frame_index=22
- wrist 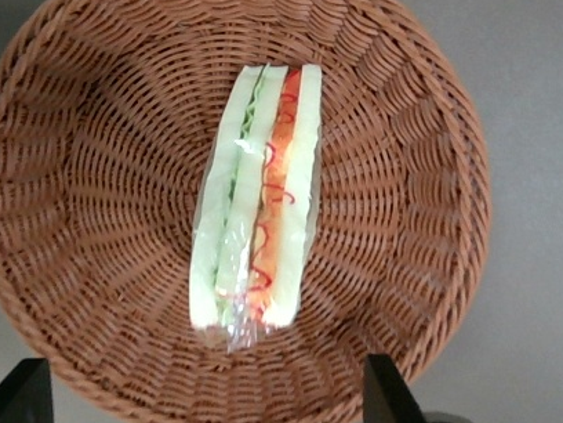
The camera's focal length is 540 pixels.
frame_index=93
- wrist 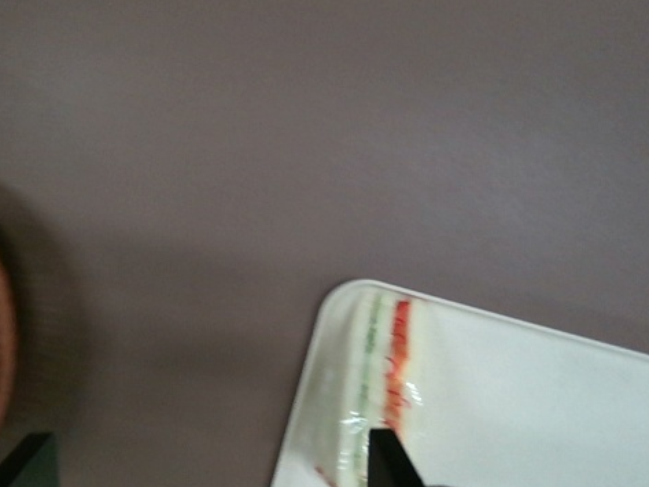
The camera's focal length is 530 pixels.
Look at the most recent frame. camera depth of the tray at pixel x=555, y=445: 41 centimeters
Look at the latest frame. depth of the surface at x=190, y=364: 41 centimeters
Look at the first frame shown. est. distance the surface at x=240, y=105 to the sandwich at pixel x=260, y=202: 6 centimeters
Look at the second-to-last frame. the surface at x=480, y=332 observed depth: 36 centimeters
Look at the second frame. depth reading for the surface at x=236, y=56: 40 centimeters
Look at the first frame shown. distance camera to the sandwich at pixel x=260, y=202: 25 centimeters
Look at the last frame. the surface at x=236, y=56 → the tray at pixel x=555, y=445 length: 38 centimeters
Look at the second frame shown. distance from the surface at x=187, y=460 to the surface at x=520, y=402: 26 centimeters
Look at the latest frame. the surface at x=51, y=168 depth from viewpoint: 40 centimeters
